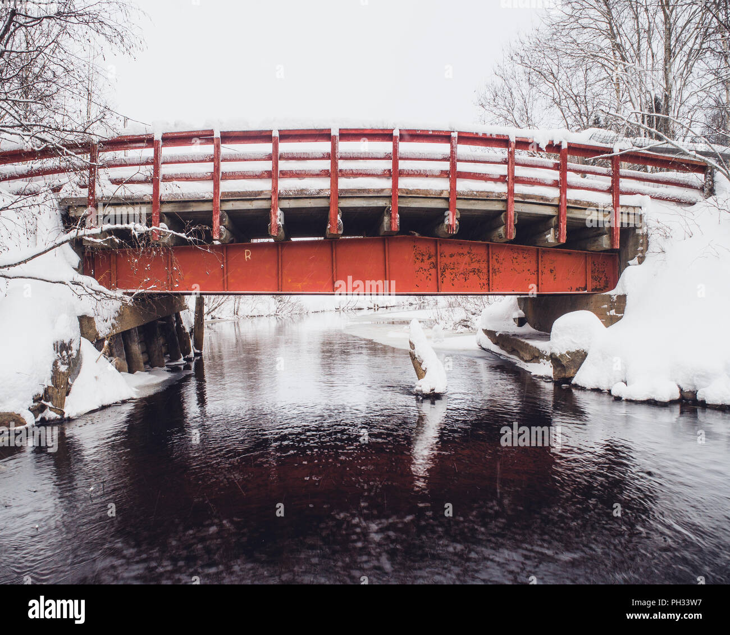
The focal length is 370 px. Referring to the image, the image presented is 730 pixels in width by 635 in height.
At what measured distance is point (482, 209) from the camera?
9109mm

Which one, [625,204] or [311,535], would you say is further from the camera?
[625,204]

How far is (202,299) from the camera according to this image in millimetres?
18062

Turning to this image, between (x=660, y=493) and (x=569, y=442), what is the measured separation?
6.11 ft

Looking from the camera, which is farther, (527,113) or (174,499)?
(527,113)

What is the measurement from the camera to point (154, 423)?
8422 millimetres

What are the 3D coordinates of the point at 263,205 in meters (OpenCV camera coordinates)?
(-2.34, -2.57, 8.55)

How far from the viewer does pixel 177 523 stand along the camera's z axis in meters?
4.63

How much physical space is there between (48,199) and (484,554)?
9.69 metres

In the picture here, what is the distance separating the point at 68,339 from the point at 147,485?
197 inches

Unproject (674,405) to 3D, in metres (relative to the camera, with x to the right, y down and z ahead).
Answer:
(7.28, 2.07, 8.77)

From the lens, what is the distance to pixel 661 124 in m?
15.3

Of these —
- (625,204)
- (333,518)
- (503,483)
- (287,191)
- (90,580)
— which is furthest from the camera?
(625,204)

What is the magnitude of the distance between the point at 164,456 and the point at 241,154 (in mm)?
6532

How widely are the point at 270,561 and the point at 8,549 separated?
9.95 ft

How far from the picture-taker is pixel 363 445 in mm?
7129

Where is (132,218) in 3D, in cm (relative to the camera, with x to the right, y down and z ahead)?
(-565, -239, 905)

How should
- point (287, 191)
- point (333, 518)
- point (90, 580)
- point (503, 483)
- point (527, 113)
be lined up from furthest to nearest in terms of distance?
point (527, 113) → point (287, 191) → point (503, 483) → point (333, 518) → point (90, 580)

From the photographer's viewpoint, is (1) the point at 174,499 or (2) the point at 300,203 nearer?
(1) the point at 174,499

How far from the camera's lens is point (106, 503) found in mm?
5133

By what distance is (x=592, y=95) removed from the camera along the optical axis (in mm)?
17828

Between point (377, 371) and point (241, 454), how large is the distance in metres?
8.15
